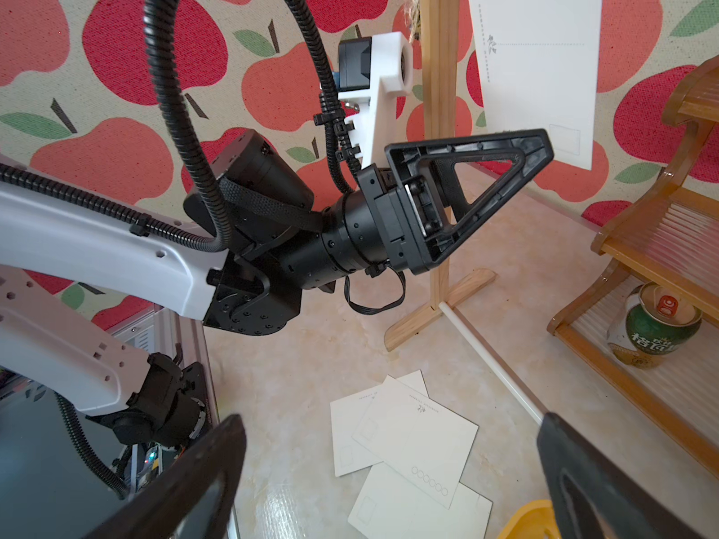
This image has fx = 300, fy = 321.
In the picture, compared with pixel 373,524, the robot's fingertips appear higher.
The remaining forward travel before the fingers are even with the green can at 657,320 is 201 mm.
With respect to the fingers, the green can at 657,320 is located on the right.
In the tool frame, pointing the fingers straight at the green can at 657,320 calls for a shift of 285 mm right and 110 mm down.
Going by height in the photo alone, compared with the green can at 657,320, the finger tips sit lower.
